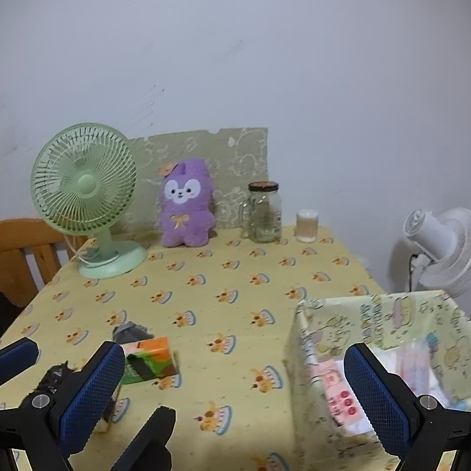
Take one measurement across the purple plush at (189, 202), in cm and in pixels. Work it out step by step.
Physical span ~ 11.9 cm
Endpoints: (161, 202), (209, 202)
Apparent span = 209 - 161 = 48 px
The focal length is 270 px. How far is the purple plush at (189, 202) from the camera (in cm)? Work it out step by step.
Depth = focal length * physical span / apparent span = 270 * 11.9 / 48 = 66.9 cm
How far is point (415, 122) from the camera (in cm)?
58.0
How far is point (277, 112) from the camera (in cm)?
59.6
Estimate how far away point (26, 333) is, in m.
0.35
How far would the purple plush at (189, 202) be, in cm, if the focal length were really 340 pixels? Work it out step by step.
Depth = focal length * physical span / apparent span = 340 * 11.9 / 48 = 84.3 cm
